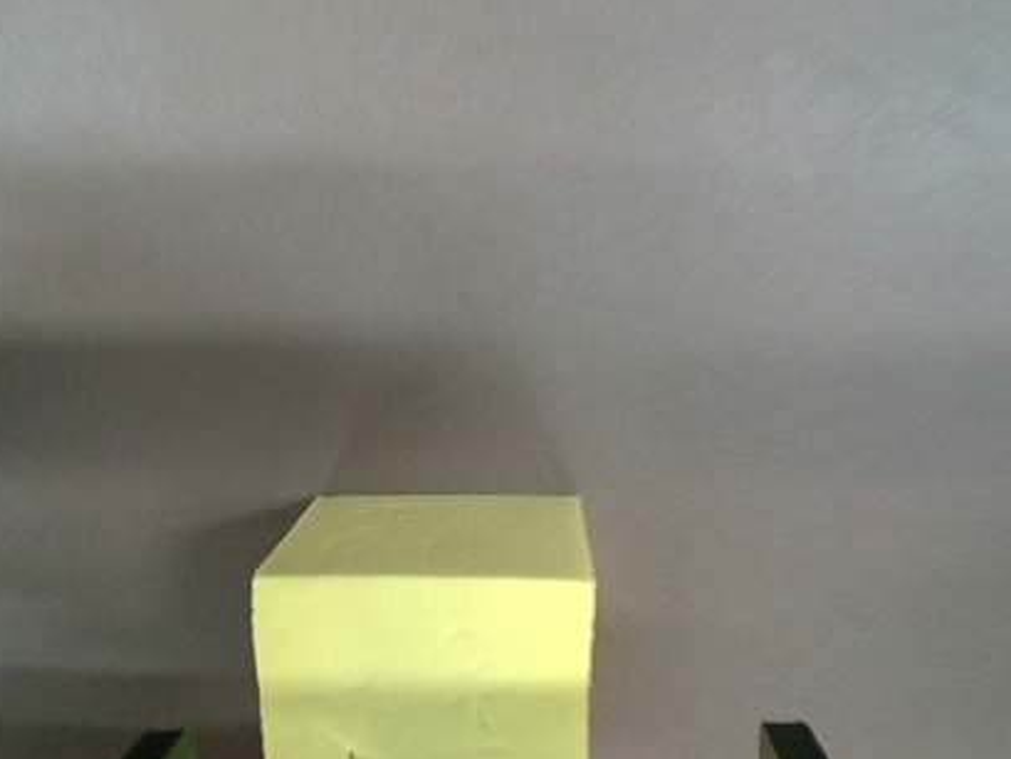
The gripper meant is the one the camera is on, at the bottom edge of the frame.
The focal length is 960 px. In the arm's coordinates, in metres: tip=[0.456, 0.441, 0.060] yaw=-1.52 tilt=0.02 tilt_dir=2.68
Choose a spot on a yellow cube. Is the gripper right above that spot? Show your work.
Yellow cube: pixel (426, 723)
Going straight down, the gripper lands at: (481, 724)
Error right in the picture: about -0.010 m
Error up in the picture: about 0.001 m
Picture right, in the arm's axes = (cos(yaw), sin(yaw)) = (cos(-1.52), sin(-1.52)) = (0.051, -0.999)
Picture up, in the arm's axes = (-sin(yaw), cos(yaw)) = (0.999, 0.051)
Move = error right * picture right + error up * picture up = -0.010 * (0.051, -0.999) + 0.001 * (0.999, 0.051) = (0.000, 0.010) m
Target = tip + move = (0.456, 0.441) + (0.000, 0.010) = (0.456, 0.451) m
Length of the move = sqrt(0.000^2 + 0.010^2) = 0.010 m
Lined up (within 0.02 m)? 0.010 < 0.02, so yes
